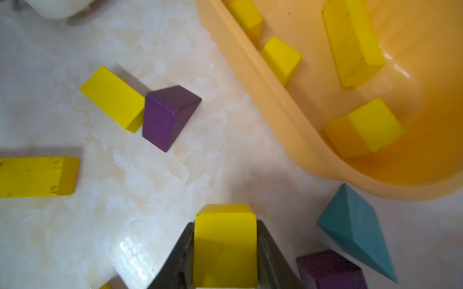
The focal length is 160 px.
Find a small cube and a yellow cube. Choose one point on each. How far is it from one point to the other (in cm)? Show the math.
Small cube: pixel (282, 57), depth: about 12.9 cm
Yellow cube: pixel (225, 224), depth: about 7.9 cm
Gap in the image plane: about 10.9 cm
Depth gap = 12.9 - 7.9 = 5.0 cm
Distance = sqrt(gap in the image plane^2 + depth gap^2) = sqrt(10.9^2 + 5.0^2) = 12.0 cm
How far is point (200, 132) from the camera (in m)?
0.150
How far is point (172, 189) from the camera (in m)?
0.138
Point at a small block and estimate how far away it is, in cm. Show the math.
Location: (44, 176)
Edge pixels: (39, 157), (39, 196)
Size in pixels = 196 - 157 = 39 px
Actual size: about 2.9 cm
Depth = focal length * actual size / size in pixels = 160 * 2.9 / 39 = 11.9 cm
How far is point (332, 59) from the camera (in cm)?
16.2
